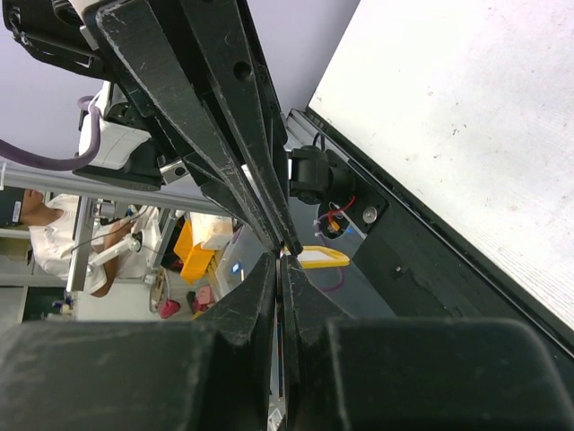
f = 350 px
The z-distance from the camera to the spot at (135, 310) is 2840 millimeters.
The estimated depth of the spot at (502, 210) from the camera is 441 millimeters.
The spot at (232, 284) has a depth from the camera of 982 millimeters.
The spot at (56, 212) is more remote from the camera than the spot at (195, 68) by 1319 millimeters.
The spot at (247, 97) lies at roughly 153 millimeters from the camera.
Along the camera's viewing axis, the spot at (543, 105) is 418 millimeters out.
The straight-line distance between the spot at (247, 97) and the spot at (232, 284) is 874 millimeters.
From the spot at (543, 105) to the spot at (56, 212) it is 1654 millimeters.
